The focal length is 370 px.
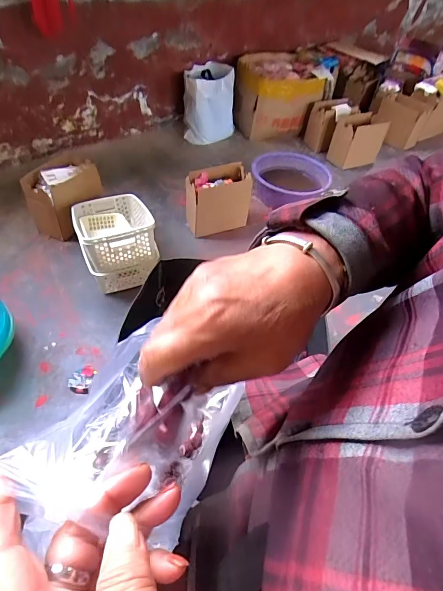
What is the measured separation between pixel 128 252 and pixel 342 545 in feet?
2.90

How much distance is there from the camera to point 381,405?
205 mm

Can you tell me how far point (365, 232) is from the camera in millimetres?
251

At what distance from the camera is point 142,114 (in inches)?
65.86

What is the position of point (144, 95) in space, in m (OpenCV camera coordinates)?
(-0.343, -0.890, 1.629)

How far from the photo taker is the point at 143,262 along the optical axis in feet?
3.31

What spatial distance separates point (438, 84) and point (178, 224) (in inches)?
60.88

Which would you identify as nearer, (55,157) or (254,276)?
(254,276)

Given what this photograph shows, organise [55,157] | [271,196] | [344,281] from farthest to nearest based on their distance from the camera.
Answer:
[55,157] > [271,196] > [344,281]

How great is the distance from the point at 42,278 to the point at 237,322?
1001 millimetres

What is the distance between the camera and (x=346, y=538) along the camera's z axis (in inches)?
6.83

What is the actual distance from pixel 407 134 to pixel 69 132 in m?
1.51

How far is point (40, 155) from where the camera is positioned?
5.043 ft

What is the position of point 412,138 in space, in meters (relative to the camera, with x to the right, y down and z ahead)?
(0.910, -0.746, 1.761)

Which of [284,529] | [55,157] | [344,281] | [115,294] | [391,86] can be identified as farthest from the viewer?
[391,86]

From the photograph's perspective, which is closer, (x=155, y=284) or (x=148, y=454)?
(x=148, y=454)

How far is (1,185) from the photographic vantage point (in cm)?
142.8

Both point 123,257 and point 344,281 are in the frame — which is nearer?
point 344,281

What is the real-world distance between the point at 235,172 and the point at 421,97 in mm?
1224

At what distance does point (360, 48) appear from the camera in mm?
2230

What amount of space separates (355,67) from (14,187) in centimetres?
178.9

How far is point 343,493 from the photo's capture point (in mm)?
189

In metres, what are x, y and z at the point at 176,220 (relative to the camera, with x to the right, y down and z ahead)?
(-0.156, -0.261, 1.271)
